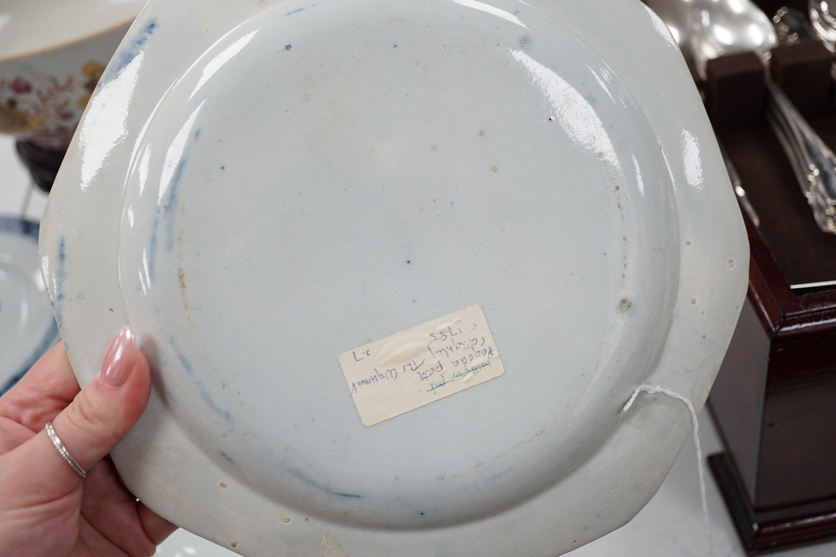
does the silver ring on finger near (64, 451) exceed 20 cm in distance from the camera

Yep.

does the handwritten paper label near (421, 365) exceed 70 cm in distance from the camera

Nope.

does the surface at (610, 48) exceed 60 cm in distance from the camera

Nope.

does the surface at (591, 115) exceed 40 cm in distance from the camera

Nope.

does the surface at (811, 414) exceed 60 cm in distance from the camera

Nope.

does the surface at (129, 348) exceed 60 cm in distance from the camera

Nope.

